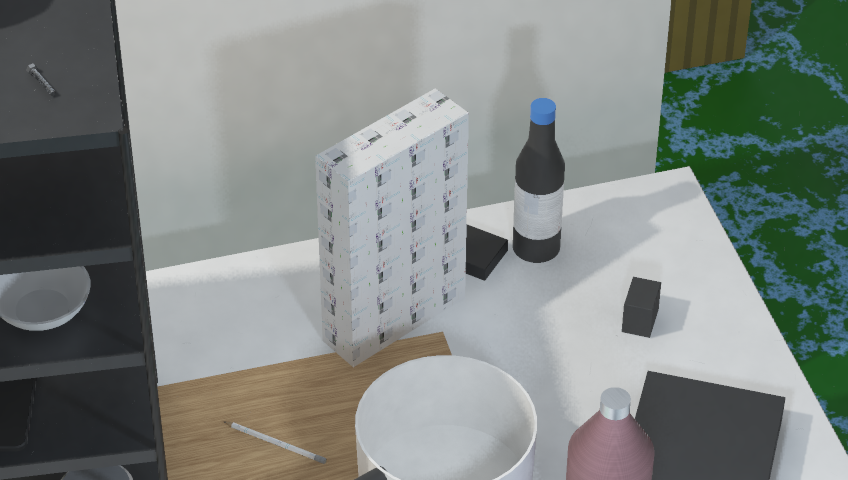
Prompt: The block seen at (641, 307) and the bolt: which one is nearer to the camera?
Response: The bolt

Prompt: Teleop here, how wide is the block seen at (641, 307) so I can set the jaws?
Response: About 0.04 m

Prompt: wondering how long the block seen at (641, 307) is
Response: About 0.07 m

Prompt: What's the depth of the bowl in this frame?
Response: About 2.40 m

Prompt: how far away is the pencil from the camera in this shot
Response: About 2.68 m

